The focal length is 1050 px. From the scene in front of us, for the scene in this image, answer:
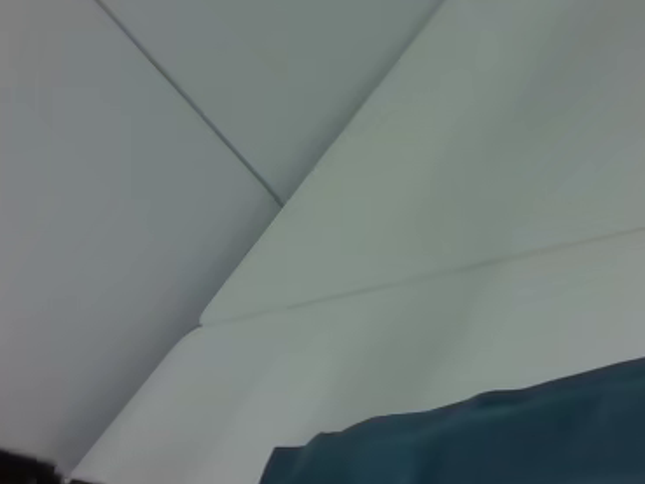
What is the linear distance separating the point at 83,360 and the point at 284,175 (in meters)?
0.30

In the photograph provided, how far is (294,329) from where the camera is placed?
32.90 inches

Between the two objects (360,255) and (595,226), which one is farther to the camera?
(360,255)

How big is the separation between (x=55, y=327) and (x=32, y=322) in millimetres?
22

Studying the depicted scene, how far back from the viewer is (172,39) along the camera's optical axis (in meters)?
1.10

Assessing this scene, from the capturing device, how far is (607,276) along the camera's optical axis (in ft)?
1.91

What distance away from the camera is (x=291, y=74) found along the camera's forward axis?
3.847ft

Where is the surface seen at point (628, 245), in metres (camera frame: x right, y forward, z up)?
(0.168, 0.589, -0.002)

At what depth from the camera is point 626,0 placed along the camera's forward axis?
0.87 metres

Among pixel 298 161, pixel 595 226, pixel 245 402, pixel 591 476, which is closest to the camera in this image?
pixel 591 476

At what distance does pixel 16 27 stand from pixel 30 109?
82 millimetres

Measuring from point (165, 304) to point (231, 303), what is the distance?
10.2 cm

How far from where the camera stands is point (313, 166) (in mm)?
1175

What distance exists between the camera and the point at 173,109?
109.3cm

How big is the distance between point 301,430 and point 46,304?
1.303 feet

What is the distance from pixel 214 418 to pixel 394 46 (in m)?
0.60

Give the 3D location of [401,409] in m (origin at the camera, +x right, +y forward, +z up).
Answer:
(0.046, 0.626, -0.097)

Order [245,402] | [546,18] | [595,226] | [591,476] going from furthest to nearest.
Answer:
1. [546,18]
2. [245,402]
3. [595,226]
4. [591,476]

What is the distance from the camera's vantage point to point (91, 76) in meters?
1.05

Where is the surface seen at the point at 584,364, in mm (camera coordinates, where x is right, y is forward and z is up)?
(130, 535, -60)

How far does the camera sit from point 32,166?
3.310ft

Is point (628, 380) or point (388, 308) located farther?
point (388, 308)

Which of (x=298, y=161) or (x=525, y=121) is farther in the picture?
(x=298, y=161)
